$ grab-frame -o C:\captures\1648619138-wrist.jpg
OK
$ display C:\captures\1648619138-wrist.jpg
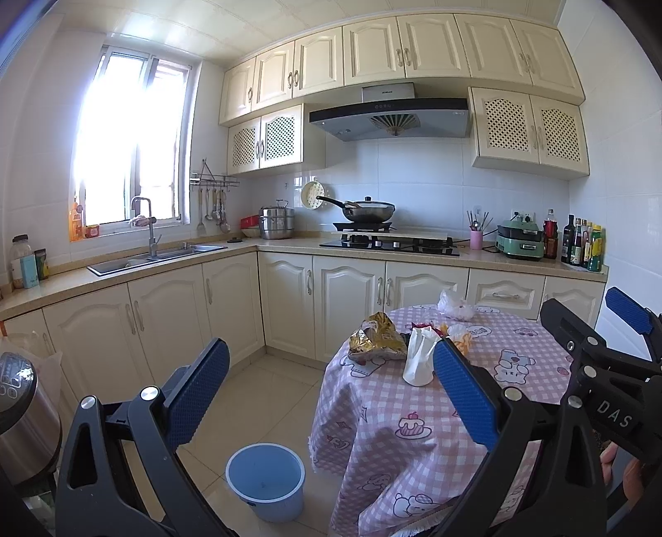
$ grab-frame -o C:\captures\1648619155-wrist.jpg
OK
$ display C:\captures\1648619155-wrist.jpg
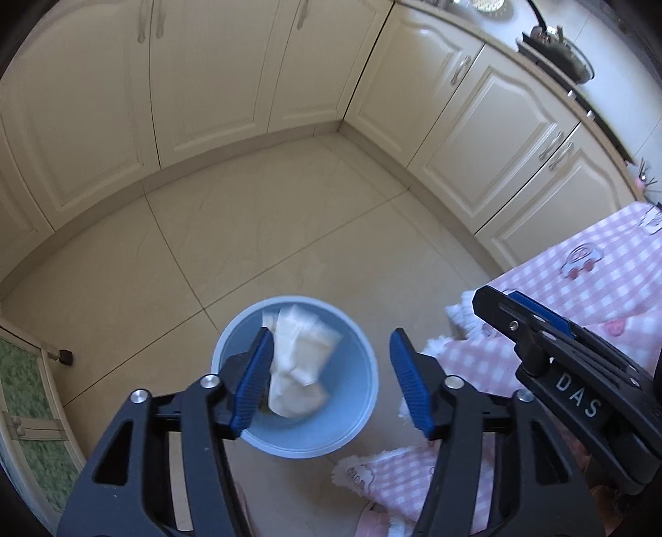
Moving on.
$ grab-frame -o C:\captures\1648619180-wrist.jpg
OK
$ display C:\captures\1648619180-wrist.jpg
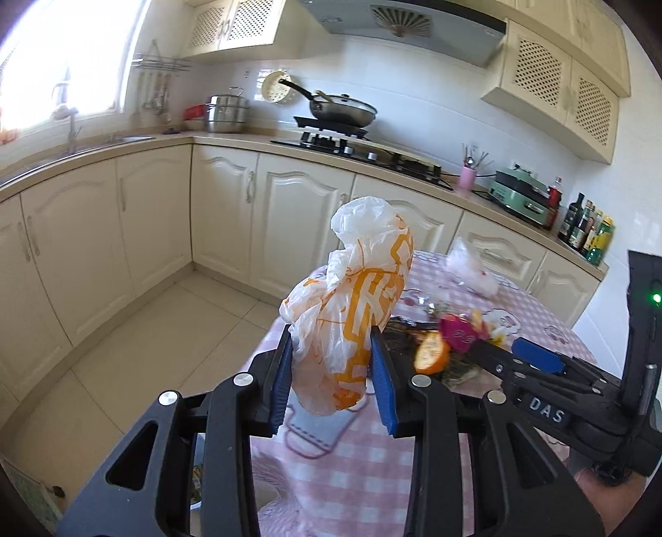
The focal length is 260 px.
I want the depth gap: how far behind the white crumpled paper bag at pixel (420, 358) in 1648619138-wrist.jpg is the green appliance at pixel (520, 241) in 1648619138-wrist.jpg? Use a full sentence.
The difference in camera distance, the green appliance at pixel (520, 241) in 1648619138-wrist.jpg minus the white crumpled paper bag at pixel (420, 358) in 1648619138-wrist.jpg, is 63.0 cm.
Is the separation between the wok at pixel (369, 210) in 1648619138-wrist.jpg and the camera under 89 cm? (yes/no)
No.
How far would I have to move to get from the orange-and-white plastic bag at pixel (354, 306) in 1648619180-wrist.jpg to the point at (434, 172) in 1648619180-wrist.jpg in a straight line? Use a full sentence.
As the crow flies, the orange-and-white plastic bag at pixel (354, 306) in 1648619180-wrist.jpg to the point at (434, 172) in 1648619180-wrist.jpg is 111.6 cm.
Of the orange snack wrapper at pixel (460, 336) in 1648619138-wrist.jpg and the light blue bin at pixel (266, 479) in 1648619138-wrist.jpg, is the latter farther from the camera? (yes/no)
Yes.
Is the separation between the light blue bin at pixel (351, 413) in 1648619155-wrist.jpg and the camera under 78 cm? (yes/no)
Yes.
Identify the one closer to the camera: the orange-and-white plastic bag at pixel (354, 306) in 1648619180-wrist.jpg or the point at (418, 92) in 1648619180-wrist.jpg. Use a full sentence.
In the comparison between the orange-and-white plastic bag at pixel (354, 306) in 1648619180-wrist.jpg and the point at (418, 92) in 1648619180-wrist.jpg, the closer to the camera is the orange-and-white plastic bag at pixel (354, 306) in 1648619180-wrist.jpg.
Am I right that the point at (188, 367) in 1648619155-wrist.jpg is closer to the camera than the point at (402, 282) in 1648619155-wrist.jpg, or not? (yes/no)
Yes.
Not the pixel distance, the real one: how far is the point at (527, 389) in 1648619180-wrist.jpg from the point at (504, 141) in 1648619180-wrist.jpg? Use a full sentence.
Between the point at (527, 389) in 1648619180-wrist.jpg and the point at (504, 141) in 1648619180-wrist.jpg, the distance is 148.3 cm.
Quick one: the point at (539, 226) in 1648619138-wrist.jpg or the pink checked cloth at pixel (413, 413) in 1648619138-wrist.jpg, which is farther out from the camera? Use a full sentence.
Between the pink checked cloth at pixel (413, 413) in 1648619138-wrist.jpg and the point at (539, 226) in 1648619138-wrist.jpg, the more distant from the lens is the point at (539, 226) in 1648619138-wrist.jpg.
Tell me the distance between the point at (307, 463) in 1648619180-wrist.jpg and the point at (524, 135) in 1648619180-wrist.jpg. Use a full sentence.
Going straight from the point at (307, 463) in 1648619180-wrist.jpg to the point at (524, 135) in 1648619180-wrist.jpg covers 163.4 cm.
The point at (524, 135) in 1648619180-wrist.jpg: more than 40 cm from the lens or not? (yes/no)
Yes.
